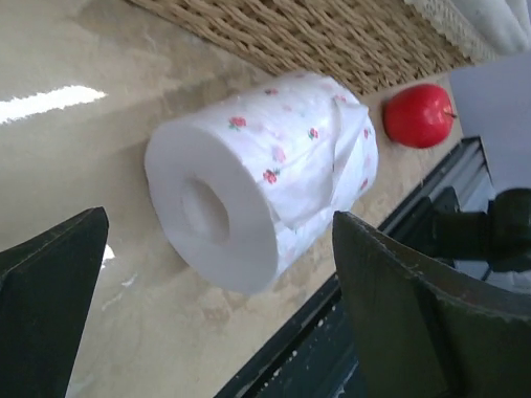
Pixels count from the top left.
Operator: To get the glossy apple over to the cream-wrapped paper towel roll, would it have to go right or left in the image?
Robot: left
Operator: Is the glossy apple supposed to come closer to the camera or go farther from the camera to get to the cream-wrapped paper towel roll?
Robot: closer
